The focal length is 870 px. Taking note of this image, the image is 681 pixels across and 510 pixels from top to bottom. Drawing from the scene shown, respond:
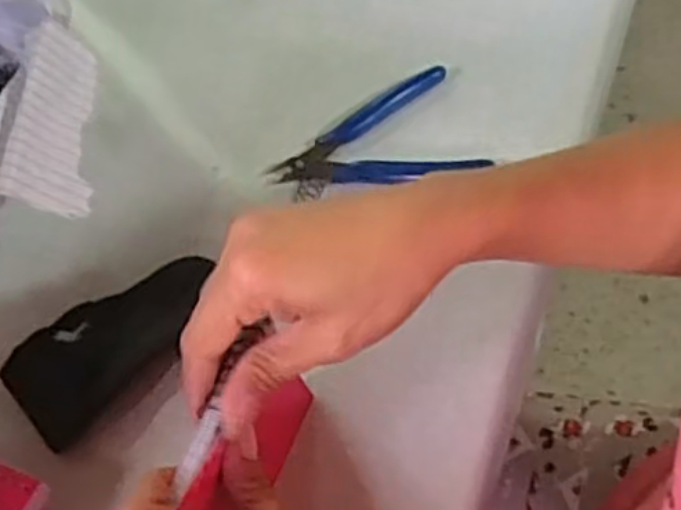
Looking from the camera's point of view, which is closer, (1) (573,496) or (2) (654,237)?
(2) (654,237)

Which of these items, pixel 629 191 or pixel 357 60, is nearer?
pixel 629 191

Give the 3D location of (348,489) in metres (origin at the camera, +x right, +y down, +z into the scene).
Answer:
(0.004, 0.110, 0.408)

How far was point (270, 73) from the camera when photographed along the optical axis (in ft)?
1.806

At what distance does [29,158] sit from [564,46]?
326 millimetres

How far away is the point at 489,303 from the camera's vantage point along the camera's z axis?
0.445m

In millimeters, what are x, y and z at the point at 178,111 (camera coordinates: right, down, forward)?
(-100, -89, 539)

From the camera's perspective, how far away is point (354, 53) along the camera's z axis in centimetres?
55.7

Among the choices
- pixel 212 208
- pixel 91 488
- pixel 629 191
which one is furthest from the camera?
pixel 212 208

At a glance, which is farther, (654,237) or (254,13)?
(254,13)

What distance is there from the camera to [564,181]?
0.357 m

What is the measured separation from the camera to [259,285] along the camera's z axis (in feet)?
1.047

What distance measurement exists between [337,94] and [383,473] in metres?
0.236

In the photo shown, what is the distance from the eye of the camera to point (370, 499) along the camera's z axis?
40.6 cm

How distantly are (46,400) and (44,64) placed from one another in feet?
0.543

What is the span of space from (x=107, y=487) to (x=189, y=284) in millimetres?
109

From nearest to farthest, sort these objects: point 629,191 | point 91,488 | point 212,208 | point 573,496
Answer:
point 629,191
point 91,488
point 212,208
point 573,496

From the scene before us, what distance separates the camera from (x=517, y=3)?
0.571 metres

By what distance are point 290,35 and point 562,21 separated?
174 millimetres

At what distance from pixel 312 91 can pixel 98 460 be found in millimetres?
254

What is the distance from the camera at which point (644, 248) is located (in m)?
0.376

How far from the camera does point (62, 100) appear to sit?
42.9 cm

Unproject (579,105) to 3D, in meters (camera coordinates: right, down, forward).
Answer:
(0.139, -0.087, 0.514)
